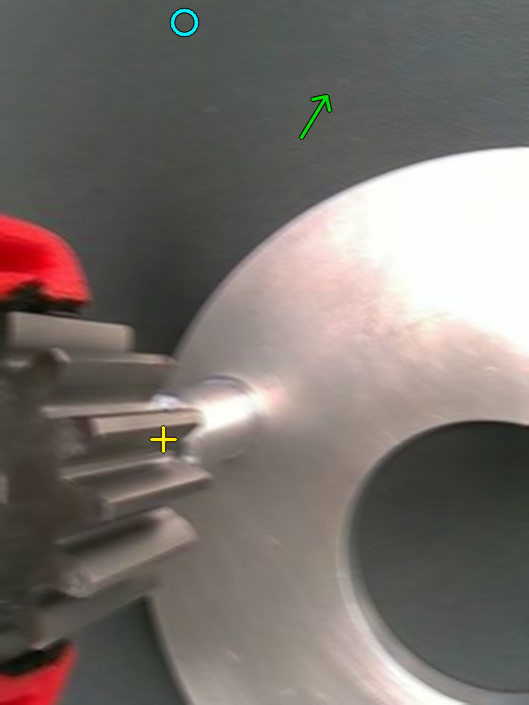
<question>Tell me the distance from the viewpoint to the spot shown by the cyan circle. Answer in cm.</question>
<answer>about 14.6 centimeters</answer>
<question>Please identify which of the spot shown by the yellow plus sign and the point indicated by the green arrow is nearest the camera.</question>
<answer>the spot shown by the yellow plus sign</answer>
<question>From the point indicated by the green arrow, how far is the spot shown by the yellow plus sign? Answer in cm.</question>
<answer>about 7.5 centimeters</answer>
